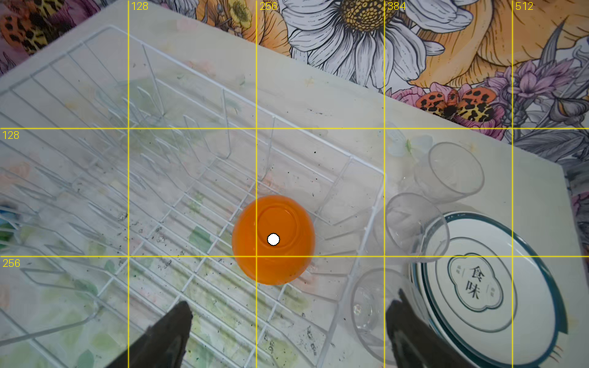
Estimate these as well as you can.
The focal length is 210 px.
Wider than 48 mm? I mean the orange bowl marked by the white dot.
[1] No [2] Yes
[2] Yes
